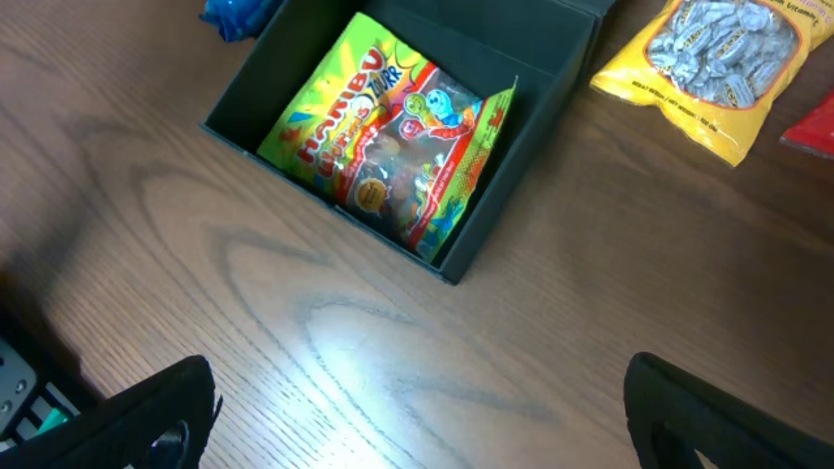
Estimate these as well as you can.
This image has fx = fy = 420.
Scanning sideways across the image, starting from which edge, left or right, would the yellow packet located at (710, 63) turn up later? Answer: left
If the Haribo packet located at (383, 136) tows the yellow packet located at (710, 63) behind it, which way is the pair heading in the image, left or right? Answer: left
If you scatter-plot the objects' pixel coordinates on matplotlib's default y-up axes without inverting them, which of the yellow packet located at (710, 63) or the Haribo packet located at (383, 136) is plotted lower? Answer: the yellow packet
